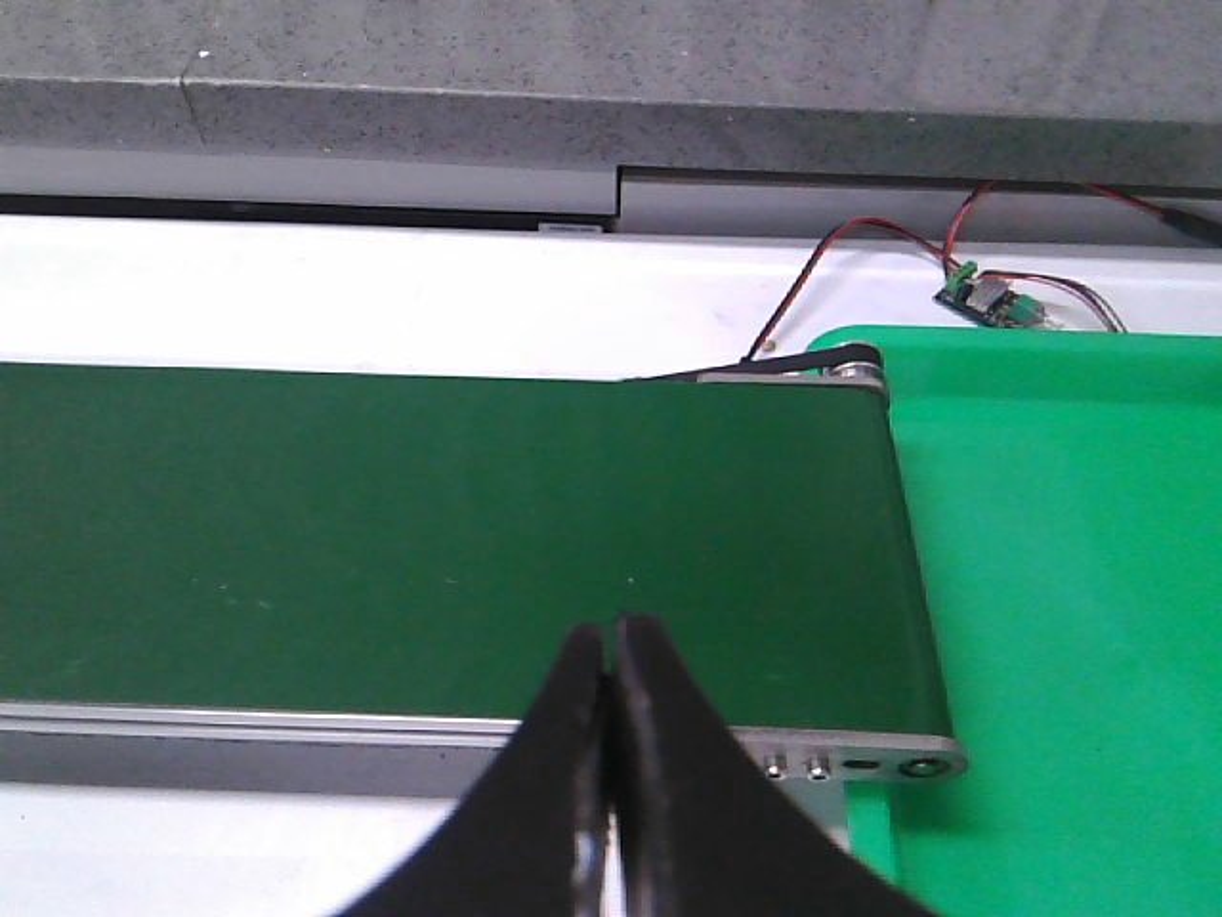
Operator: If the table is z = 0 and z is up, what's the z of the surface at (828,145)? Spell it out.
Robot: seven centimetres
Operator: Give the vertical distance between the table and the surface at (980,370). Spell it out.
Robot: two centimetres
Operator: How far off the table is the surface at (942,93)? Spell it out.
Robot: nine centimetres
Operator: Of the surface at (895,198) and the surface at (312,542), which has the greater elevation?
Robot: the surface at (312,542)
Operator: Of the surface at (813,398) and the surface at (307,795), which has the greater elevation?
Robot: the surface at (813,398)
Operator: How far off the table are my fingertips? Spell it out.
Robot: twenty-four centimetres
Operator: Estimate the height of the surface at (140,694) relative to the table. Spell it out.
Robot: seven centimetres
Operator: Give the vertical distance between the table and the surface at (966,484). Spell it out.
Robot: zero centimetres
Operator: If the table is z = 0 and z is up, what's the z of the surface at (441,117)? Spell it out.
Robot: eight centimetres
